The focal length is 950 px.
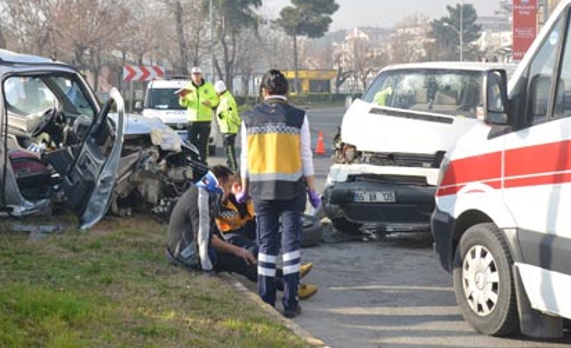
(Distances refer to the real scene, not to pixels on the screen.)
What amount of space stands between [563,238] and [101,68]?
4853cm

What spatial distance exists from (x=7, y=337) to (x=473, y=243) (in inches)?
125

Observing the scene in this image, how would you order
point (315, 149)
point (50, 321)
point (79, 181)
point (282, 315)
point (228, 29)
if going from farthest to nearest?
point (228, 29) → point (315, 149) → point (79, 181) → point (282, 315) → point (50, 321)

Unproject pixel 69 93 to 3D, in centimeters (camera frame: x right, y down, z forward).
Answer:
(-264, -99, 1152)

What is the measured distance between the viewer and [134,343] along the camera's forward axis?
5525mm

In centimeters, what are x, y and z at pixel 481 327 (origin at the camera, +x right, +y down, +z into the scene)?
(135, 106, 657)

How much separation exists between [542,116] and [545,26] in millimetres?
642

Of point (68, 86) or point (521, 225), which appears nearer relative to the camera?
point (521, 225)

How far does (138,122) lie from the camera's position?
37.0 ft

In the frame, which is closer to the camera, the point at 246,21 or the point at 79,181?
the point at 79,181

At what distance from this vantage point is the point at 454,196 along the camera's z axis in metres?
7.02

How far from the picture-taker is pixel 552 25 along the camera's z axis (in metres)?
6.11

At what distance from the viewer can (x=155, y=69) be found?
3207cm

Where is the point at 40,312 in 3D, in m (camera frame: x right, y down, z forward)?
(-1.49, 0.84, 5.77)

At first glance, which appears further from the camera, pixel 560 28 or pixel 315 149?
pixel 315 149

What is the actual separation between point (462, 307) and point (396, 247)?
11.6ft

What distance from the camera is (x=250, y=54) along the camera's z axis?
2832 inches

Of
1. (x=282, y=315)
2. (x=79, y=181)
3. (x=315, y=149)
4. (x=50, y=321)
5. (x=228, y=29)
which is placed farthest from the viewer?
(x=228, y=29)

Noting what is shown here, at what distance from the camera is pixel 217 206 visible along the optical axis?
7.90 m

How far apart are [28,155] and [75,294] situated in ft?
15.2

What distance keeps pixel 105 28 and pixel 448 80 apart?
35.3 meters

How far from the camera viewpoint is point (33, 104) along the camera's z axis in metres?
11.8

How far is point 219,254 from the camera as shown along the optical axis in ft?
25.8
